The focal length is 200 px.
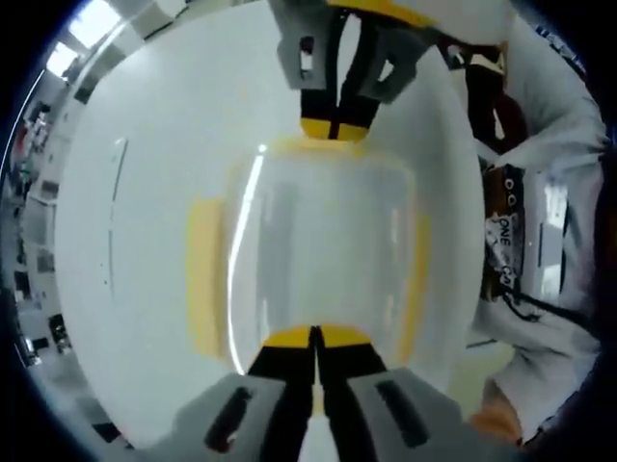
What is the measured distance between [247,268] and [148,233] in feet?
0.51

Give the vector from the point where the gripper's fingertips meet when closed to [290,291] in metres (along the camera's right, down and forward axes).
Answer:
(-0.019, 0.008, 0.066)

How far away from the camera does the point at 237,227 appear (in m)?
0.20

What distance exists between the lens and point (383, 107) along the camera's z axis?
0.659ft

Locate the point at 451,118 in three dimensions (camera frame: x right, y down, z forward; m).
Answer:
(0.187, -0.152, 0.196)

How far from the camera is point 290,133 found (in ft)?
0.67

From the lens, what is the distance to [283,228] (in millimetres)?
196

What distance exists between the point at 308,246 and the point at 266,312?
0.258 ft

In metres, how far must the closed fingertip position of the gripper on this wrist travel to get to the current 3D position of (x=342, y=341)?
0.04

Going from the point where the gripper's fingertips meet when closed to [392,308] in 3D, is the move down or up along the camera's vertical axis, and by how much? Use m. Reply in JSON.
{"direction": "down", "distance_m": 0.028}

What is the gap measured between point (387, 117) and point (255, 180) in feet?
0.54

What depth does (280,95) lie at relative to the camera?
207 mm

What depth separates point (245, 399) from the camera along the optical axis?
0.146 ft

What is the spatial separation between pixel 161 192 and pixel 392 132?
293mm

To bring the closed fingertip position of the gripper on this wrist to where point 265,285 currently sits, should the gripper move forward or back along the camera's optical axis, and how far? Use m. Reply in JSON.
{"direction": "forward", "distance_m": 0.067}

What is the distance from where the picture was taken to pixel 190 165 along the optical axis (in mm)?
207

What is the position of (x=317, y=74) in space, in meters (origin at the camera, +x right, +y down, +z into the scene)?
(0.002, -0.085, 0.086)

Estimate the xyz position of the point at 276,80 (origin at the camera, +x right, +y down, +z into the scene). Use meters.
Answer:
(-0.048, -0.197, 0.209)

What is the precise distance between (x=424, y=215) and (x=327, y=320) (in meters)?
0.15

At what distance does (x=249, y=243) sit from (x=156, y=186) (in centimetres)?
16.3

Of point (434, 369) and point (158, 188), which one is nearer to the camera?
point (434, 369)

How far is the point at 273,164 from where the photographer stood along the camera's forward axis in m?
0.20

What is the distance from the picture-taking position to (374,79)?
83 millimetres

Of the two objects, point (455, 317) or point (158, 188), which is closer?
point (455, 317)
